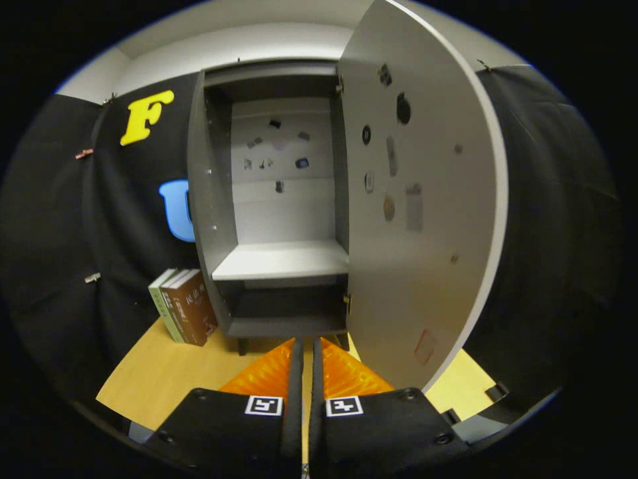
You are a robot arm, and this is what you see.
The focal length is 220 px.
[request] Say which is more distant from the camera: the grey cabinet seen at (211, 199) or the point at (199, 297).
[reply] point at (199, 297)
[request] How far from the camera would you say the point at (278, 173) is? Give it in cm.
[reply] 69.3
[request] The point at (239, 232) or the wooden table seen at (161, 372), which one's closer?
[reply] wooden table seen at (161, 372)
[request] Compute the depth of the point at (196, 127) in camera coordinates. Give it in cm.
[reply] 37.1
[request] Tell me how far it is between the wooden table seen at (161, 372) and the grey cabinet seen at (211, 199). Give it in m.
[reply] 0.615
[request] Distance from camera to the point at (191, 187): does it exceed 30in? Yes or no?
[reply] No.
